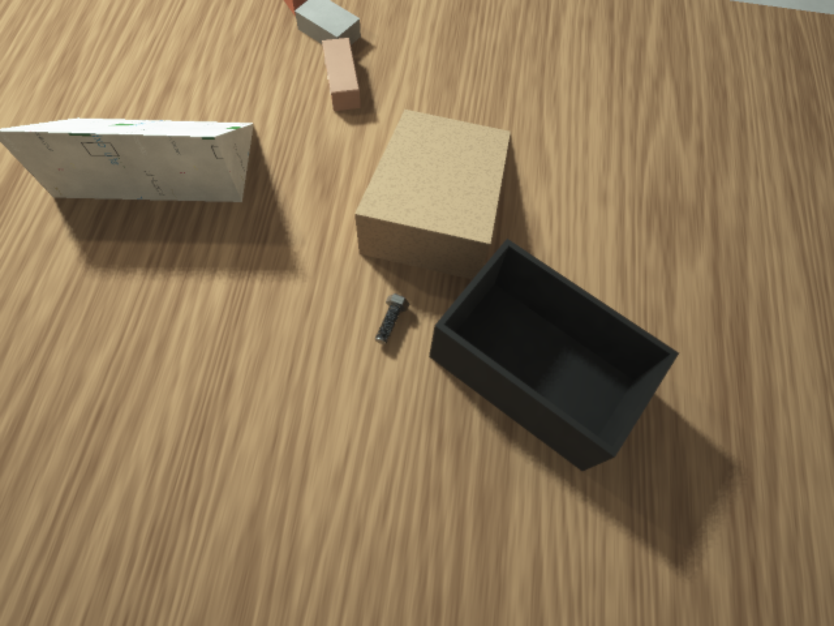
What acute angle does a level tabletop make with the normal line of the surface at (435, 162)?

Approximately 70°

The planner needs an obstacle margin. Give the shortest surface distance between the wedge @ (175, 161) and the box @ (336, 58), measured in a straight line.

Approximately 73 mm

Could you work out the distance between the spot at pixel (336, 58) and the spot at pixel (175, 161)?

Approximately 182 mm

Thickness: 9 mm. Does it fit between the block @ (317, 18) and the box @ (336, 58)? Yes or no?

No

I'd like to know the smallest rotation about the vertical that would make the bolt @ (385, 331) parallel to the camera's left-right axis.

Approximately 68°

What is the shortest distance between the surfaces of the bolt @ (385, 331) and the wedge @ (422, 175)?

Approximately 34 mm

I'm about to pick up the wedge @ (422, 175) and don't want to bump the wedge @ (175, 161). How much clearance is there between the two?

Approximately 109 mm

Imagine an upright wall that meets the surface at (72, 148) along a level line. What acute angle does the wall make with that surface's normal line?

Approximately 90°

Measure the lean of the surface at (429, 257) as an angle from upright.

Approximately 0°

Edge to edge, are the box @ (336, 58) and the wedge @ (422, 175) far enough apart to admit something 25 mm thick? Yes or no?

Yes

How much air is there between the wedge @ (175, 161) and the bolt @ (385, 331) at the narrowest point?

Approximately 153 mm

